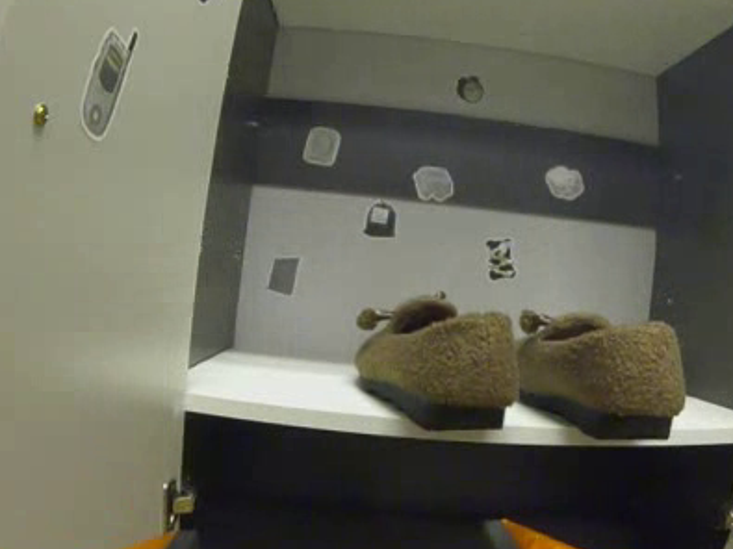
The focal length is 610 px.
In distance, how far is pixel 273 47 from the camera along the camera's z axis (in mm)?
671

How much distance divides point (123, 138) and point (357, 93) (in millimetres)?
477

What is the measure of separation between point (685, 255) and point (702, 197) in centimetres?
7.9

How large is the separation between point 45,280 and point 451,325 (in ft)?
0.85

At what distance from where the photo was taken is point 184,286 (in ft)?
1.24

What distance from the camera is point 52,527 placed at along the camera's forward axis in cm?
19.8

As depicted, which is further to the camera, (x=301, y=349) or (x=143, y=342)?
(x=301, y=349)

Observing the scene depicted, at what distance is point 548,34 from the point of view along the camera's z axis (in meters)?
0.63

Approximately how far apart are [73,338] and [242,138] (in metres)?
0.40

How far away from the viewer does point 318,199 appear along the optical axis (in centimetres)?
68.8

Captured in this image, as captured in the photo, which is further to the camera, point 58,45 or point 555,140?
point 555,140

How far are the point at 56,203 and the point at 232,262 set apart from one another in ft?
1.40

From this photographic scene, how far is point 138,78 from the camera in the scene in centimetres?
25.2

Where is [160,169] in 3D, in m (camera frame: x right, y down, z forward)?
(-0.111, -0.065, 0.304)

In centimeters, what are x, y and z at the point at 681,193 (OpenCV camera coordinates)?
(37.7, -10.7, 63.1)

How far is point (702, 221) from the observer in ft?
1.93

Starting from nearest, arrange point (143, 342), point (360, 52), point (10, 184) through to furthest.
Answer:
point (10, 184) < point (143, 342) < point (360, 52)

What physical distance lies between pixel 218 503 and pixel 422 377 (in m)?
0.43

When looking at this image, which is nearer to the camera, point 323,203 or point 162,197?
point 162,197

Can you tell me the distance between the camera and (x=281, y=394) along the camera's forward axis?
18.24 inches

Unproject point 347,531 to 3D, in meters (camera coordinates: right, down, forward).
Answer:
(-0.019, 0.341, 0.634)

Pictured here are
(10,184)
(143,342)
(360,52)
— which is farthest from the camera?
(360,52)

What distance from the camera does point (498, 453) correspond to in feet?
2.29
